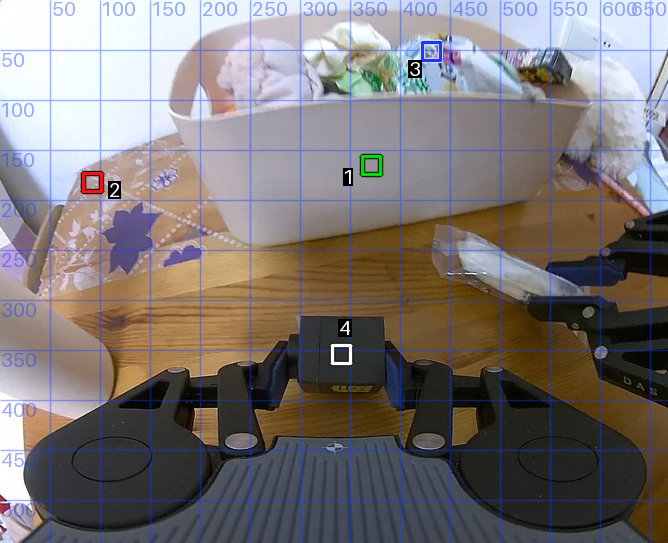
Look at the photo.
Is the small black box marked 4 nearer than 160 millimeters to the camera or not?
Yes.
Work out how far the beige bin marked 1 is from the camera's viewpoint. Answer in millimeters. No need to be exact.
Estimated at 162 millimeters.
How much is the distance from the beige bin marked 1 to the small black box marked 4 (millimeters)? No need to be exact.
Roughly 100 millimeters in a straight line.
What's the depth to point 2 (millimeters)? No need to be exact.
About 268 millimeters from the camera.
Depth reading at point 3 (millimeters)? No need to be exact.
Estimated at 148 millimeters.
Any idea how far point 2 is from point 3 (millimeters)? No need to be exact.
Roughly 351 millimeters.
